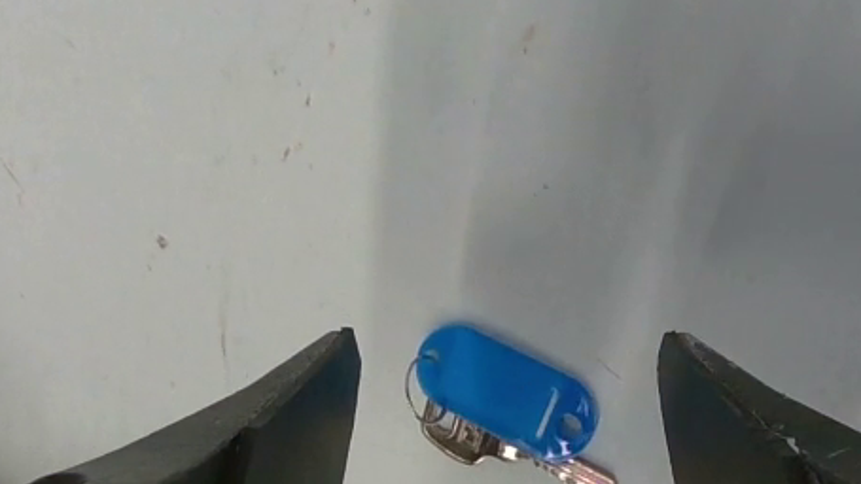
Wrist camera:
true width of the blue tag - 2.2 cm.
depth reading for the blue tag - 18.1 cm.
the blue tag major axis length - 4.8 cm.
